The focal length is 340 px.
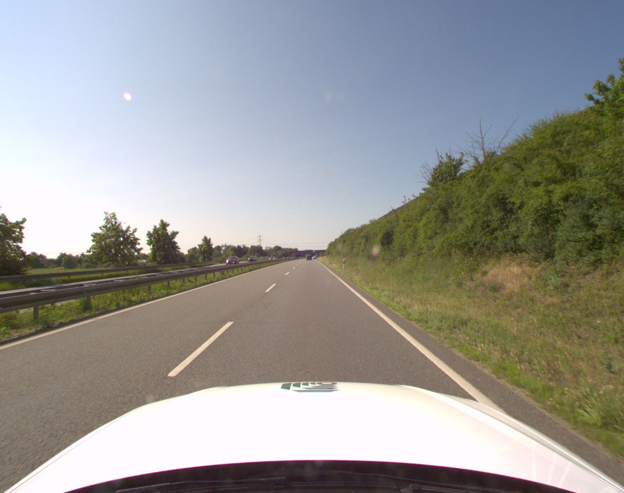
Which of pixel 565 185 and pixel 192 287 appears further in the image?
pixel 192 287

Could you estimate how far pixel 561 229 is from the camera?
9190 millimetres

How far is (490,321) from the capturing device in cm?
684

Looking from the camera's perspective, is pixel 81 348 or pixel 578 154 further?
pixel 578 154

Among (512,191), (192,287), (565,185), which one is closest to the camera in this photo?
(565,185)

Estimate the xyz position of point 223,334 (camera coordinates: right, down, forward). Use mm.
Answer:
(-1736, 1701, 6652)

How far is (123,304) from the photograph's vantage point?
36.9 feet

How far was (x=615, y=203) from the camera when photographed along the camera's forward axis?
8.12 m

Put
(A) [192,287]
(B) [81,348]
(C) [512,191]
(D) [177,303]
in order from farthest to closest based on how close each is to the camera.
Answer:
(A) [192,287] → (C) [512,191] → (D) [177,303] → (B) [81,348]

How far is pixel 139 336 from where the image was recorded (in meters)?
6.47

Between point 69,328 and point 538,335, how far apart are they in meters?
9.17

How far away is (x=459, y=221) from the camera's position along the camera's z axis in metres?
17.1

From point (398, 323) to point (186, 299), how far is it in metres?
8.01

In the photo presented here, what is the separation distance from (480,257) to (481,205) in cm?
199

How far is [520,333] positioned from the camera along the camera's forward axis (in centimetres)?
633

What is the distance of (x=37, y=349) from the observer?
571 centimetres

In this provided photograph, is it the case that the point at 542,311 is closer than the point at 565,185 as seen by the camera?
Yes

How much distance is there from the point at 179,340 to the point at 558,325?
6847 millimetres

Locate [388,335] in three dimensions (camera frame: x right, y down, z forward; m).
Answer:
(1.38, 1.62, 6.29)

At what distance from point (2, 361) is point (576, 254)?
40.2ft

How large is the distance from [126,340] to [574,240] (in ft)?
34.3

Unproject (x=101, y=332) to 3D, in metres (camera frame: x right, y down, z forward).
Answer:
(-4.33, 1.76, 6.92)

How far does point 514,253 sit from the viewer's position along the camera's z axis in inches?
464
